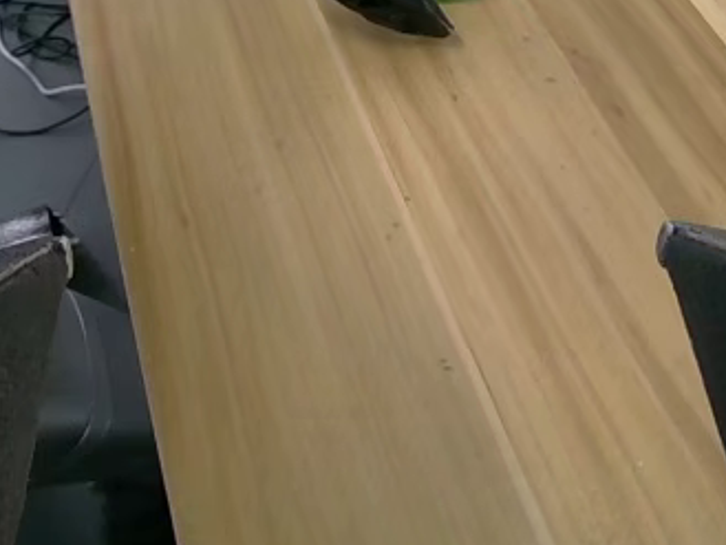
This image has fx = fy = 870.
Find the depth of pixel [347, 232]. No need to be exact. Answer: 0.30 m
What's the 3D distance pixel [378, 16] to pixel [347, 232]? No need to be exact. Answer: 0.09 m
Looking at this photo, what's the depth of pixel [254, 219]? No need to be exact. Answer: 0.30 m
Given 0.6 m, is pixel [488, 528] nearer the camera than that? Return a boolean. Answer: true
please estimate depth for pixel [285, 153]
No need to be exact. Answer: 0.31 m
Is pixel [378, 16] set back farther from the camera than pixel [82, 398]? Return a boolean. Answer: false
Distance of pixel [276, 422] from the lens? No need to be exact. Answer: 0.27 m
Estimate the distance that separates pixel [285, 153] and pixel [254, 219]. No need to be exact. Answer: 0.03 m
